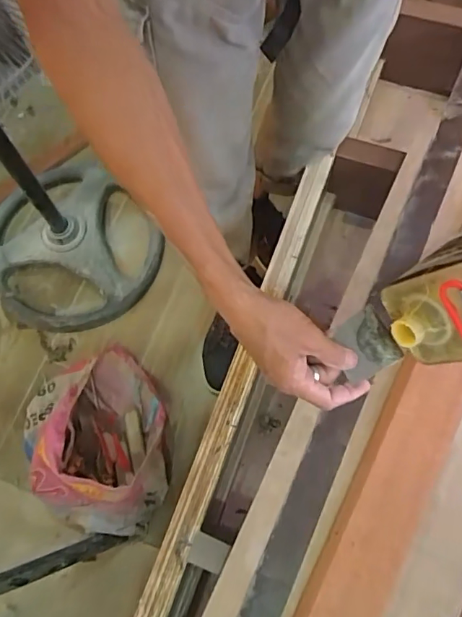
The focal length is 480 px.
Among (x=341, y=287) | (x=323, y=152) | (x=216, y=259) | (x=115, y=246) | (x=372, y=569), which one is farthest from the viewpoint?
(x=115, y=246)

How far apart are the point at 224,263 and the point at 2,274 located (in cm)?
84.9

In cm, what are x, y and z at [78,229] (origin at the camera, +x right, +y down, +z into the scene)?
(-32.8, -17.0, 103.2)

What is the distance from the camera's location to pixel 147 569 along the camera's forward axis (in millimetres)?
927

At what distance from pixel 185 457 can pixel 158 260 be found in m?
0.43

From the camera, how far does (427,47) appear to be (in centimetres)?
114.7

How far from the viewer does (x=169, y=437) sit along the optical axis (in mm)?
967

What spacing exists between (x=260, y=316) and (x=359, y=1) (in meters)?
0.35

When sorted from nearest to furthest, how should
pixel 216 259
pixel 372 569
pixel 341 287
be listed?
pixel 216 259
pixel 372 569
pixel 341 287

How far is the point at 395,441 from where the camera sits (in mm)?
575

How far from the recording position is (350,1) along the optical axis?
1.646 feet

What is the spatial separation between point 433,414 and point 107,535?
610 mm

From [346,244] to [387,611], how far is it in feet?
1.83

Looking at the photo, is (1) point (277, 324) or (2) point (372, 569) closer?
(1) point (277, 324)

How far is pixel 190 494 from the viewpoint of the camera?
1.954ft

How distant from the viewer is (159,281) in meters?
1.09

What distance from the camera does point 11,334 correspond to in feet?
3.40

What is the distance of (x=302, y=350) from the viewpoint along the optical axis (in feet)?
1.36

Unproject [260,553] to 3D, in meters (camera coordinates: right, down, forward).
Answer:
(0.034, 0.283, 0.556)

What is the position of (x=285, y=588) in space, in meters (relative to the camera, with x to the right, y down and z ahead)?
(0.061, 0.315, 0.541)

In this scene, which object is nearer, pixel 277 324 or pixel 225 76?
pixel 277 324

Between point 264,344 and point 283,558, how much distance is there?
0.30 m
